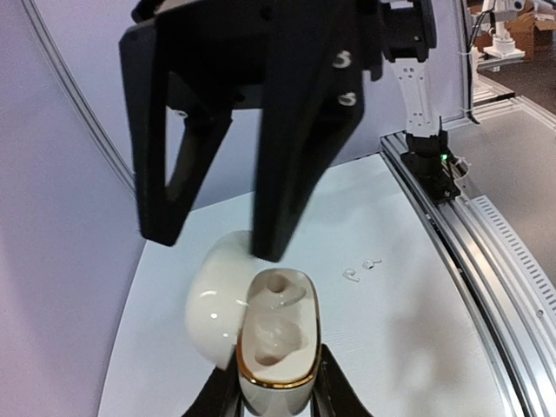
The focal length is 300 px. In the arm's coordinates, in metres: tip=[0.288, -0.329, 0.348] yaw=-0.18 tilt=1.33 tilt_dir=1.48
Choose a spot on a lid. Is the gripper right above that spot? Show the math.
Lid: at (217, 300)
Where the gripper would land: (276, 357)
Gap right in the image: about -0.003 m
Gap up in the image: about 0.003 m
Image right, in the arm's axes = (cos(yaw), sin(yaw)) = (cos(-0.18), sin(-0.18)) = (0.984, -0.179)
Image up, in the arm's axes = (-sin(yaw), cos(yaw)) = (0.179, 0.984)
Move = gap right * image right + gap up * image up = -0.003 * (0.984, -0.179) + 0.003 * (0.179, 0.984) = (-0.002, 0.003) m
Target = tip + move = (0.288, -0.329) + (-0.002, 0.003) = (0.286, -0.326) m
Length of the move = sqrt((-0.002)^2 + 0.003^2) = 0.004 m
Lined up (within 0.02 m)? 0.004 < 0.02, so yes
